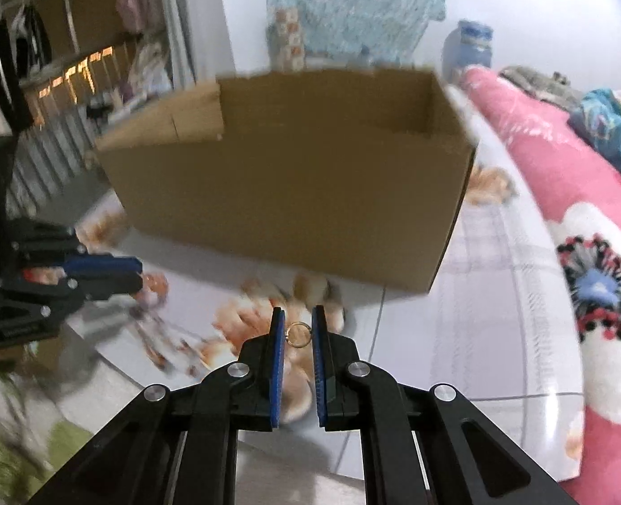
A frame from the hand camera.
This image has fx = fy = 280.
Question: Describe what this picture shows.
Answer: A black gripper with blue-lined jaws holds a small ring in front of an open cardboard box on a flower-patterned table, with a pink floral cloth to the right.

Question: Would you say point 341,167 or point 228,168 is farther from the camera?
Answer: Point 228,168

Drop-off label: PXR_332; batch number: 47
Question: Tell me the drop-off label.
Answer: PXR_332

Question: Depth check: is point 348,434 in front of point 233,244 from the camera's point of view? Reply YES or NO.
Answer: YES

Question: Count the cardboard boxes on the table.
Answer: There is one cardboard box on the table.

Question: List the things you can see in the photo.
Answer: There is a cardboard box, a small ring, a table with a floral cover, a second gripper at the left, a pink floral cloth and a blue water bottle.

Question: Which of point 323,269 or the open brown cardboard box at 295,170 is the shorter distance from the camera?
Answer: The open brown cardboard box at 295,170

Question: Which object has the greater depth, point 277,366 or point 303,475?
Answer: Point 303,475

